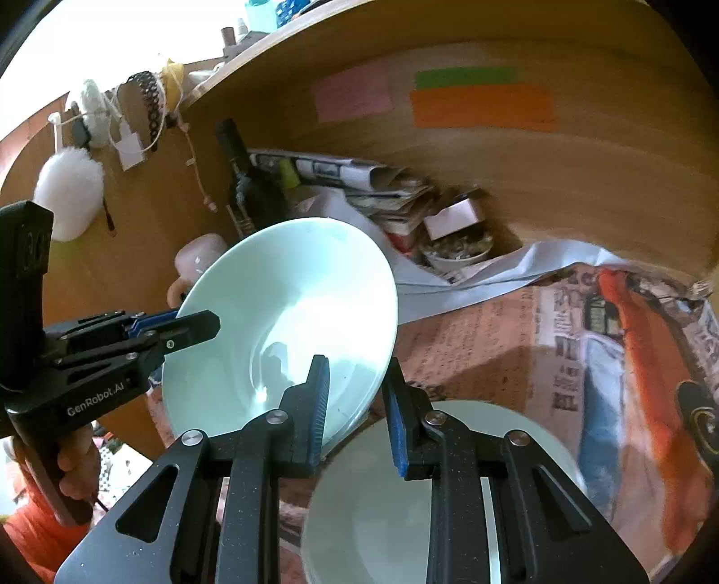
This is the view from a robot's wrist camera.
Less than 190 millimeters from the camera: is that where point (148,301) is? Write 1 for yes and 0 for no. 0
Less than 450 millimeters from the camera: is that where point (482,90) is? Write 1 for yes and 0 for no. 1
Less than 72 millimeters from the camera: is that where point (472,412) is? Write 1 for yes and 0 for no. 0
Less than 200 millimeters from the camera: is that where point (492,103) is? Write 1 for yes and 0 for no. 0
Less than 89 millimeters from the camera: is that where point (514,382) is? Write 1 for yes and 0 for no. 0
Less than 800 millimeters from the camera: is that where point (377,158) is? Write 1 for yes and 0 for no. 1
